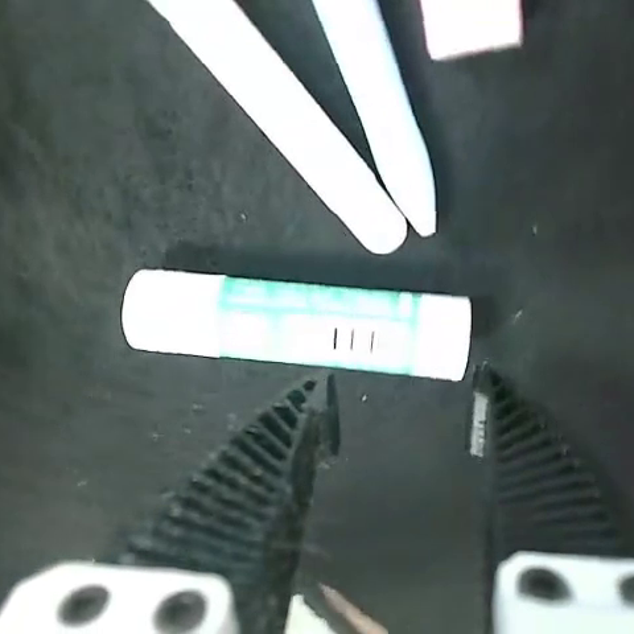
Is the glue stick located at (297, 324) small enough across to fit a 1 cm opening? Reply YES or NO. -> NO
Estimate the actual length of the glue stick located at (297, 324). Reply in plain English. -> Based on the photo, the length of the glue stick located at (297, 324) is estimated at 8.6 cm.
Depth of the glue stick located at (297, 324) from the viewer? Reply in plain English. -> The scene depth at the glue stick located at (297, 324) is 14.5 cm.
